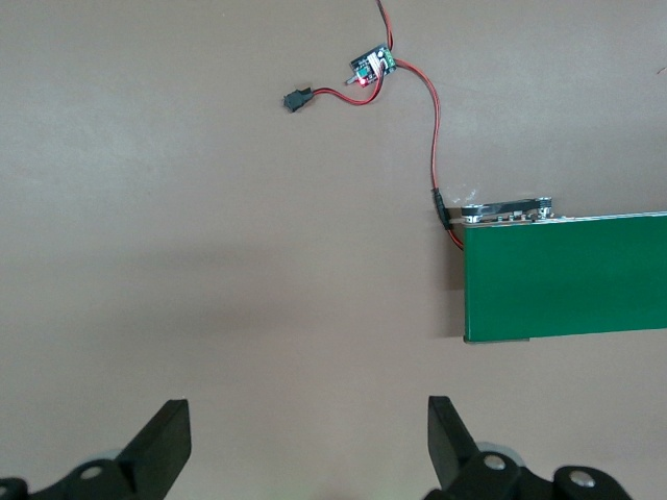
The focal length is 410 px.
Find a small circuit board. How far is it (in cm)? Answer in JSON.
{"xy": [367, 67], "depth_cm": 51.1}
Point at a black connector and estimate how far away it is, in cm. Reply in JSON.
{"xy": [293, 101], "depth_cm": 51.7}
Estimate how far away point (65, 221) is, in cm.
56.6
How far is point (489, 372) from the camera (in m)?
0.603
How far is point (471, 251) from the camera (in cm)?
49.7
